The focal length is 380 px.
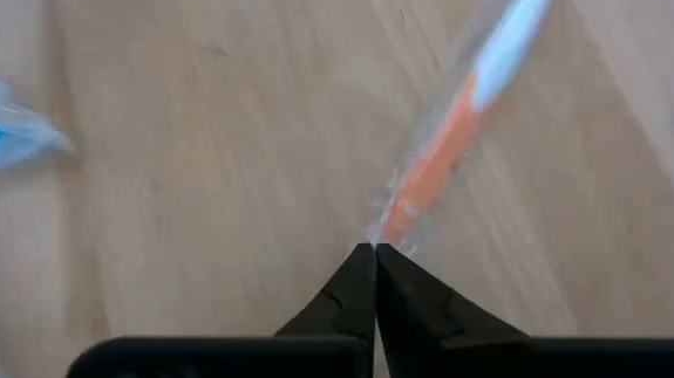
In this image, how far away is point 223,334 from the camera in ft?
0.385

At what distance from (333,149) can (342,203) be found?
19 mm

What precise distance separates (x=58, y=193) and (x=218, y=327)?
7.5 cm

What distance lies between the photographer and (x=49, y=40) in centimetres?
14.6

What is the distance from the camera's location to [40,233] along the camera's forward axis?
128 millimetres

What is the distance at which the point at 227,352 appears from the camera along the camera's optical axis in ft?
0.111

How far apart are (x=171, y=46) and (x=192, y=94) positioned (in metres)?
0.023

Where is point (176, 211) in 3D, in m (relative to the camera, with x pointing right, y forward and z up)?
(-0.054, 0.127, -0.008)

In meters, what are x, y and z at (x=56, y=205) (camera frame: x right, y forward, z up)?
(-0.098, 0.130, -0.006)

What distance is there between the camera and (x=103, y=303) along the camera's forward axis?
0.121 m

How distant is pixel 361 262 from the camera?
0.090 m

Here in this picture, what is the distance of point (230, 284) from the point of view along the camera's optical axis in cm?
12.1

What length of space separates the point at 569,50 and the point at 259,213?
0.404ft

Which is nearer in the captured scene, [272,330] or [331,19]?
[272,330]

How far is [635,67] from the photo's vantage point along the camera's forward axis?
0.132 m

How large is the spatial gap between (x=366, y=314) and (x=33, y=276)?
0.123 m

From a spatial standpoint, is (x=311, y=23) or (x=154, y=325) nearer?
(x=154, y=325)

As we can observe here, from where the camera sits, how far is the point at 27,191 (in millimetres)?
132

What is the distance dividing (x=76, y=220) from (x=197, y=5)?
92 mm

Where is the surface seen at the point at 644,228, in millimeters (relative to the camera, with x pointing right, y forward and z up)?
(97, 119, -13)
